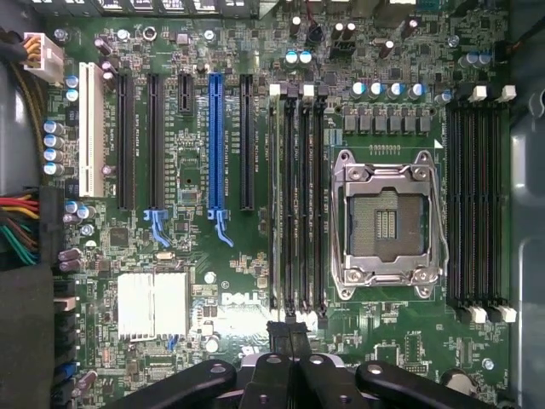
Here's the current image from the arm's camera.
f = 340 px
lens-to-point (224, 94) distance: 23.3 cm.
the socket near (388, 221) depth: 23.6 cm.
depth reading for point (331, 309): 23.7 cm.
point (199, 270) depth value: 23.3 cm.
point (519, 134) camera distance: 23.7 cm.
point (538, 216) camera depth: 22.2 cm.
